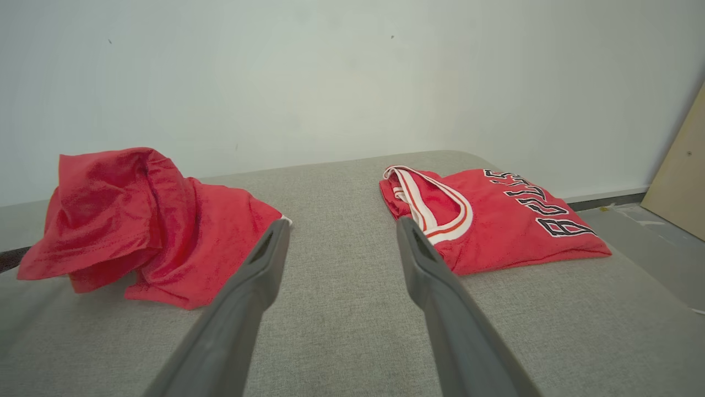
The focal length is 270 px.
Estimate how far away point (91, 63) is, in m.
0.51
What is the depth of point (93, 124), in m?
0.56
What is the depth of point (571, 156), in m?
0.75
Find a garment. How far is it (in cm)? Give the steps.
Pixel: (150, 222)
Opposite edges: (137, 298), (170, 159)
Span in the image = √((170 - 137)² + (298 - 159)²) = 143 px
Actual span ≈ 12.4 cm
Distance = focal length × actual span / span in the image = 270 × 12.4 / 143 = 23.4 cm
